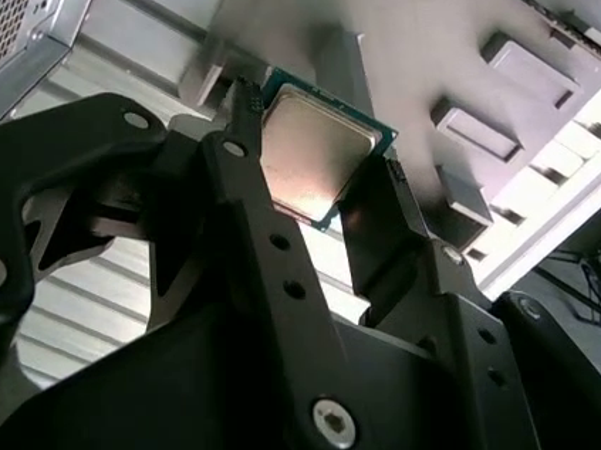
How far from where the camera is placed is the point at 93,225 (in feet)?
0.342

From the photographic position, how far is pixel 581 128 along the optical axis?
1.190ft

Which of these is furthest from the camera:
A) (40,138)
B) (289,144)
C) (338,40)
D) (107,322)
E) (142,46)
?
(107,322)

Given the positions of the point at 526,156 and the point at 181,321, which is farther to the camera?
the point at 526,156

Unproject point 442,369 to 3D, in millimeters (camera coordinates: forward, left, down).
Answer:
(91, -22, 23)

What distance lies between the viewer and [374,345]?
89 millimetres

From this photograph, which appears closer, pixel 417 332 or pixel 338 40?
pixel 417 332

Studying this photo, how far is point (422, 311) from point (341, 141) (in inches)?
2.43

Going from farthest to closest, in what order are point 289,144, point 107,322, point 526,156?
point 107,322, point 526,156, point 289,144

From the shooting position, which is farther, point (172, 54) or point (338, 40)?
point (172, 54)

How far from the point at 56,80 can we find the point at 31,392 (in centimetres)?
32.1

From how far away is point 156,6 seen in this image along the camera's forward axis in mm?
314

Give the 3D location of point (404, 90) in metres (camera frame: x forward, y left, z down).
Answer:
(0.338, -0.062, -0.082)

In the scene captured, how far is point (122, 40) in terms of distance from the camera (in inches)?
12.81

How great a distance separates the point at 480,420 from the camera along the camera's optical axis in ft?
0.255

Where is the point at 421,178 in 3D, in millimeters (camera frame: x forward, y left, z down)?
(377, -80, -32)

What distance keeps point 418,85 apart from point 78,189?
0.276 metres

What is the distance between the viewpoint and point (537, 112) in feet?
1.140

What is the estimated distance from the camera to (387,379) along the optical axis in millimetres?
84

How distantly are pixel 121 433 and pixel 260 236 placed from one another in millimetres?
37

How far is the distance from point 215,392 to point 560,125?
343 millimetres

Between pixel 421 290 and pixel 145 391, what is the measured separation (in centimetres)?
6.5

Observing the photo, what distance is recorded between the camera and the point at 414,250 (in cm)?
12.9
